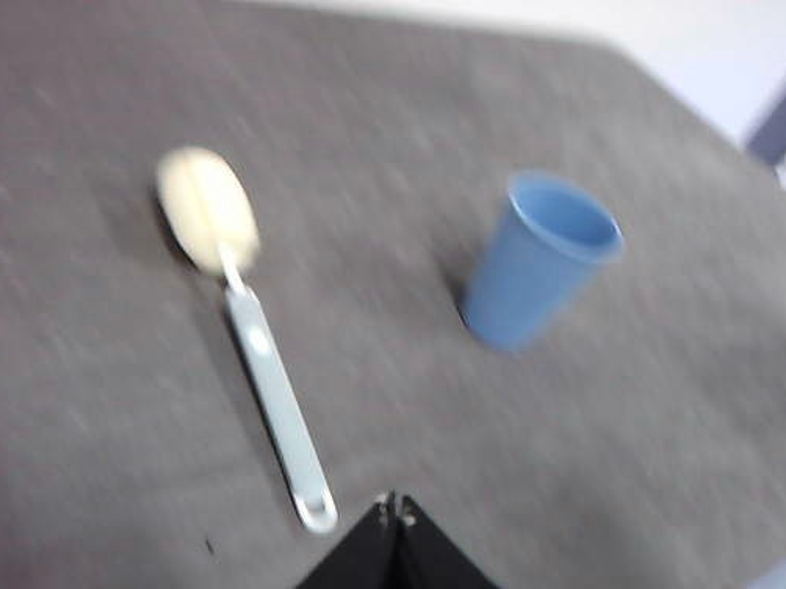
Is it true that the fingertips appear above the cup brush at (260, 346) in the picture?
No.
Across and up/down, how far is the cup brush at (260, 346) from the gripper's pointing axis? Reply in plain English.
It's 7.9 cm to the left and 5.7 cm down.
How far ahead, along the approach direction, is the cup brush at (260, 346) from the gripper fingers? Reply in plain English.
Close to 28.1 cm.
